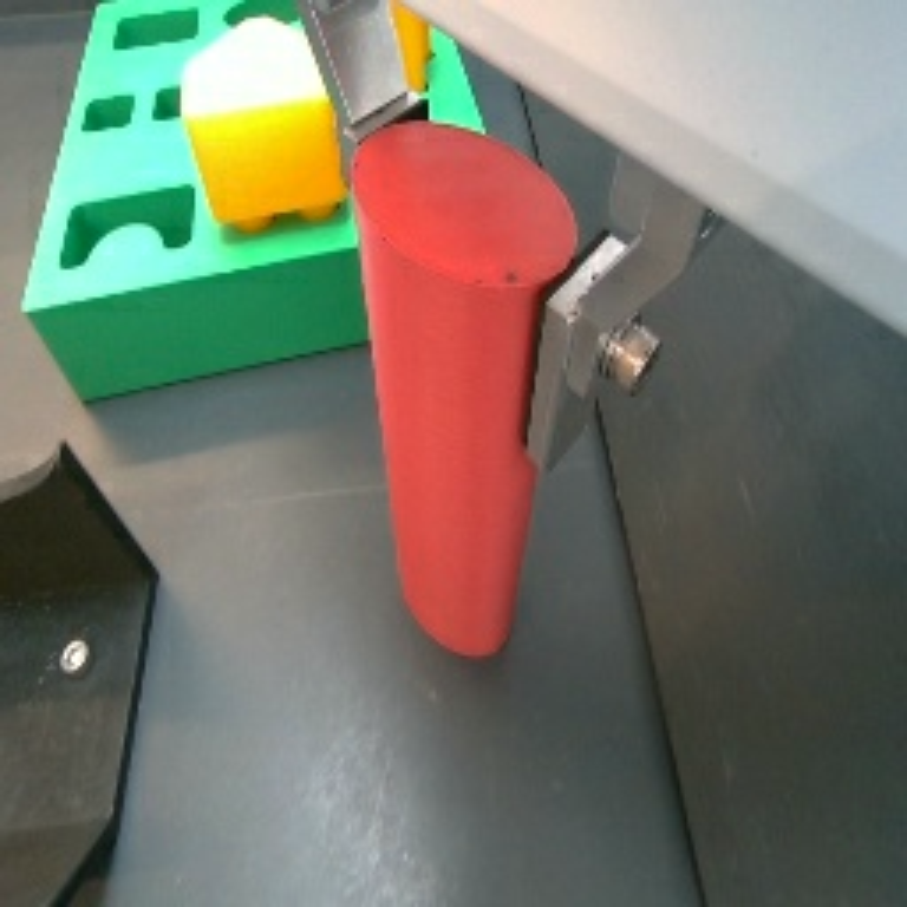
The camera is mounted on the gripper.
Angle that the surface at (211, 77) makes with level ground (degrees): 1
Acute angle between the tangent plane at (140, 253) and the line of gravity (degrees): 89
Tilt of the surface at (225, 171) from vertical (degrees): 2
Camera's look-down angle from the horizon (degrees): 55
